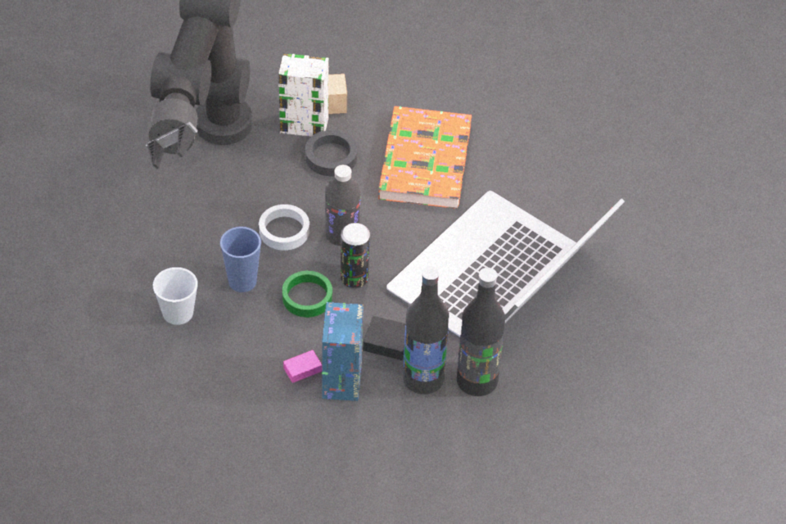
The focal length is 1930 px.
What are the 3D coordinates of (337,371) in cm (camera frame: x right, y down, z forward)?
(-9.8, 19.4, 341.6)

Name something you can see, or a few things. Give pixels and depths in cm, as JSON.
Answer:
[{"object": "box", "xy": [385, 338], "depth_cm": 354.0}]

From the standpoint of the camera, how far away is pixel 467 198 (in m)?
3.80

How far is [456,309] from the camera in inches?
141.99

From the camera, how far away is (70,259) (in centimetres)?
367.7

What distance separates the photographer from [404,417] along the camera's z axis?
346.2cm

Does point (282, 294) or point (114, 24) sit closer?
point (282, 294)

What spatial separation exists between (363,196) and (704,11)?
916 millimetres

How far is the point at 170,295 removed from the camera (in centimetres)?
359.9

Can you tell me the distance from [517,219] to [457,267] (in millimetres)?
174

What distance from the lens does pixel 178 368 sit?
3517 millimetres

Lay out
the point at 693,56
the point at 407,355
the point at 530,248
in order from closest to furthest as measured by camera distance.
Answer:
1. the point at 407,355
2. the point at 530,248
3. the point at 693,56

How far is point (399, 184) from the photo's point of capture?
148.98 inches

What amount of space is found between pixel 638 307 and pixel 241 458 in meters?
0.81

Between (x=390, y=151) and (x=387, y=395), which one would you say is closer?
(x=387, y=395)

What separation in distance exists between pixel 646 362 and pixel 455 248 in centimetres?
43.2

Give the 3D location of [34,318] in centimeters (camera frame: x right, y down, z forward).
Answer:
(-66.5, 10.4, 358.3)

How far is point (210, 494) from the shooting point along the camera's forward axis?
334.6 centimetres
